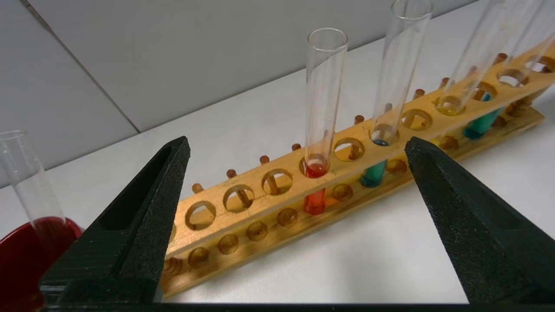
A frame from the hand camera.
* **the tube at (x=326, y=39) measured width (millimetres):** 17
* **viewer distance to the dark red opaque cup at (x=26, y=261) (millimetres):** 218
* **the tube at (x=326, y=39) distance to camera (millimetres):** 126
